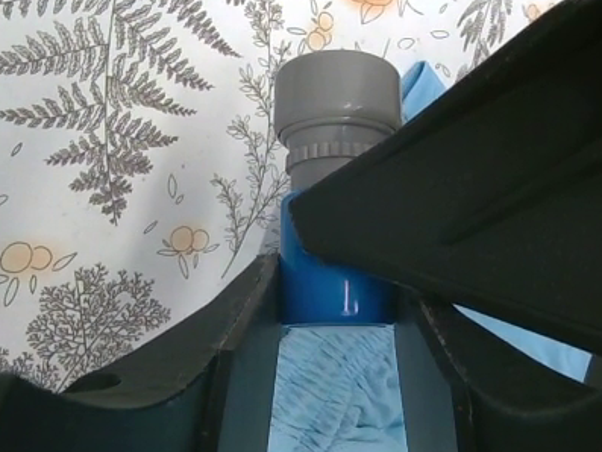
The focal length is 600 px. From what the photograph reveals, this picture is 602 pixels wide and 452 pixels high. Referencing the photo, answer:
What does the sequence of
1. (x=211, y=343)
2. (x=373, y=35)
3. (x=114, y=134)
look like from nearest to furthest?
(x=211, y=343) < (x=114, y=134) < (x=373, y=35)

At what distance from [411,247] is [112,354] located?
161mm

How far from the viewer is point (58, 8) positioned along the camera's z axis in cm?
20.7

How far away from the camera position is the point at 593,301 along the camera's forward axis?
0.10 metres

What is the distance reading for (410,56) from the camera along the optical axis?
0.29 metres

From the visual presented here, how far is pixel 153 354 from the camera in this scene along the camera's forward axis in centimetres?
8.8

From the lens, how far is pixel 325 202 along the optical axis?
12.5 cm

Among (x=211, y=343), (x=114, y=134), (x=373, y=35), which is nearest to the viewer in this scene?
(x=211, y=343)

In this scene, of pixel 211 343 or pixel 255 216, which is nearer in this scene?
pixel 211 343

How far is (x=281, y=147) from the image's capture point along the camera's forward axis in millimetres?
263

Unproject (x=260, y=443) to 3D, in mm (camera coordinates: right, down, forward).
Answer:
(-8, 44, 122)

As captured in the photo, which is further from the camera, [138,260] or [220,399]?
[138,260]

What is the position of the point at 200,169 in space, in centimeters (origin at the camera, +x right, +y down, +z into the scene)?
(-4.0, -2.3, 24.4)

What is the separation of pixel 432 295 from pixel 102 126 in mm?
153

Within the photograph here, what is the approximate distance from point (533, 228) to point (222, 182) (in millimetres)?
166

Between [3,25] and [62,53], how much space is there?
0.77 inches

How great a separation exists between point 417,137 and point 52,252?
0.15 m

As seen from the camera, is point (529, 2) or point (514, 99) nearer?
point (514, 99)

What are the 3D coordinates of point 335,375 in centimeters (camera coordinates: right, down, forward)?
(1.5, 6.1, 24.6)

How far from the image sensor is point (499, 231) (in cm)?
10.5

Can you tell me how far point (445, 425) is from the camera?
0.08 m

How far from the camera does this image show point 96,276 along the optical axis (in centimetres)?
22.8

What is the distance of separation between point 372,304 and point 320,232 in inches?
0.79
